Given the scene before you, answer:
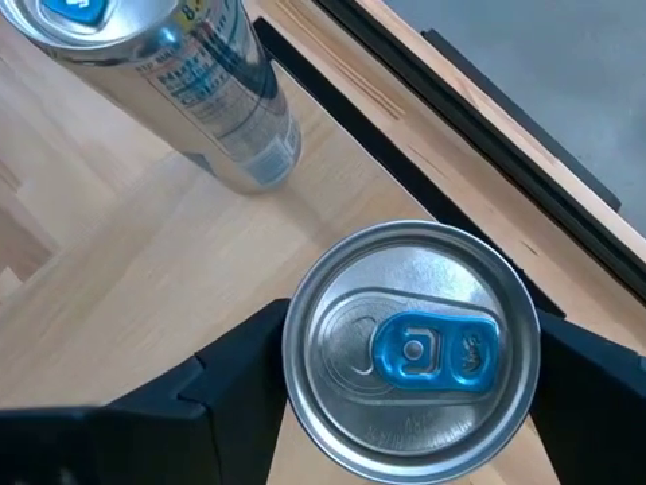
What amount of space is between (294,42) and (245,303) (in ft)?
0.917

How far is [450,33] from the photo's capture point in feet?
4.184

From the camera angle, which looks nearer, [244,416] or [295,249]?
[244,416]

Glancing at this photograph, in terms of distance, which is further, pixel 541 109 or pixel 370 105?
pixel 541 109

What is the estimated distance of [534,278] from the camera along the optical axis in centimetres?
35.1

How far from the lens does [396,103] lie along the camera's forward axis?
387 mm

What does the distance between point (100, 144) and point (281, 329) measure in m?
0.395

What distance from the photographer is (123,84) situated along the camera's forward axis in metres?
0.122

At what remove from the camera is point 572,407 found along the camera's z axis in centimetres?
7.4

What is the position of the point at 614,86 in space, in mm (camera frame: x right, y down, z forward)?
(856, -458, 1184)

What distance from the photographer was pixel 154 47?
0.113 meters

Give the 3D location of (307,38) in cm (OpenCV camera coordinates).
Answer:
(-1.3, -18.9, 40.6)

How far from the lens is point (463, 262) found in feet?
0.292

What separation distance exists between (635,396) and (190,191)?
0.224 m

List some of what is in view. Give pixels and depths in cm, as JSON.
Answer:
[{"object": "can", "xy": [409, 353], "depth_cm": 8.6}]

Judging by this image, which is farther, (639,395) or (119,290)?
(119,290)

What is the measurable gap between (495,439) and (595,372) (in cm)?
2.5

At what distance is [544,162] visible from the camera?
351 mm
